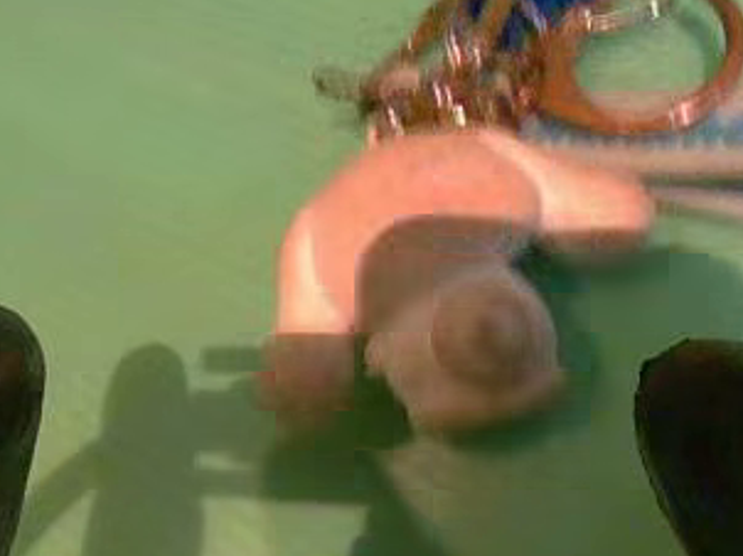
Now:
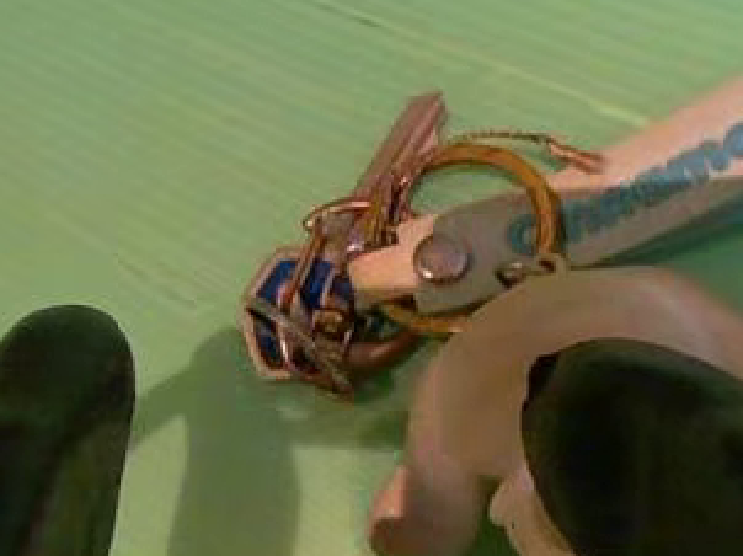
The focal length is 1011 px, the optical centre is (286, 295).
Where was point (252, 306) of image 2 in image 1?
moved
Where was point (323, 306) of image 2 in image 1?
moved
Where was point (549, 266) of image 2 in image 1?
moved
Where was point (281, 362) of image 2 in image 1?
moved
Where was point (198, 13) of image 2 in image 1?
out of view
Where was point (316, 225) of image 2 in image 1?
moved
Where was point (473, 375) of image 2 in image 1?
moved
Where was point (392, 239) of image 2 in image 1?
moved
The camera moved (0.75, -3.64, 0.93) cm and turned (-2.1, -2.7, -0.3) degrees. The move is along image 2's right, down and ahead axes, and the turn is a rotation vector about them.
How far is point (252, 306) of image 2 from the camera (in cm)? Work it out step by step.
Same point in image 1: it moved, so can't triangulate
Estimated depth ≈ 14.0 cm
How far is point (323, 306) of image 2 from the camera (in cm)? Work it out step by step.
Same point in image 1: it moved, so can't triangulate
Estimated depth ≈ 13.7 cm
